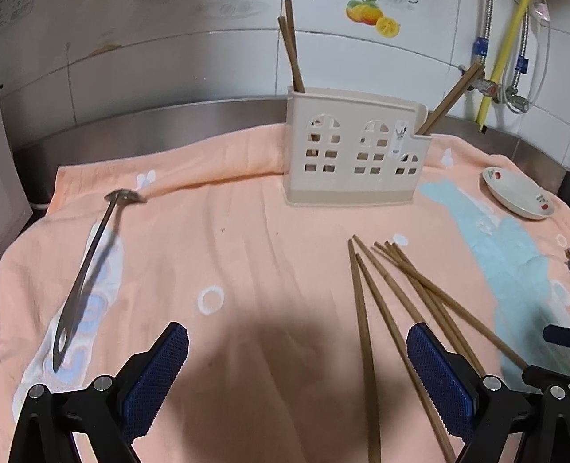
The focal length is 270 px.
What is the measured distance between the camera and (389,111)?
27.5 cm

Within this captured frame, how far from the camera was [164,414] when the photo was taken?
14.1 centimetres

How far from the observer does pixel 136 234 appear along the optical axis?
0.941ft

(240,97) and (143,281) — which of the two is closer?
(143,281)

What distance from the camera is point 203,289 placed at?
23.3cm

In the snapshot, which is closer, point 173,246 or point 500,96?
point 173,246

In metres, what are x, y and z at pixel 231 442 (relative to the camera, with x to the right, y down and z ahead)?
(-0.036, 0.132, 0.132)

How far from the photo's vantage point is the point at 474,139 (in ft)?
1.54

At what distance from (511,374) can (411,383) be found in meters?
0.11

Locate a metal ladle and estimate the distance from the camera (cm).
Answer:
(87, 268), 22.0 cm

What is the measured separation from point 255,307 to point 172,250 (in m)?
0.11

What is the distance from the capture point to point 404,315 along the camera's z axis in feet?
0.71

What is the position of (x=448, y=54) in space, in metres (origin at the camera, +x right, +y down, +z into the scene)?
(0.302, -0.344, 0.368)

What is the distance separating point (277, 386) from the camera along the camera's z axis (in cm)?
16.7

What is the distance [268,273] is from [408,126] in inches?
9.34

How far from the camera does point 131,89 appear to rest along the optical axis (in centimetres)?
32.1

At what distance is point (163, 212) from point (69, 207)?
157 mm

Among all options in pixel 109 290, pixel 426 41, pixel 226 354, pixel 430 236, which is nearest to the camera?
pixel 226 354
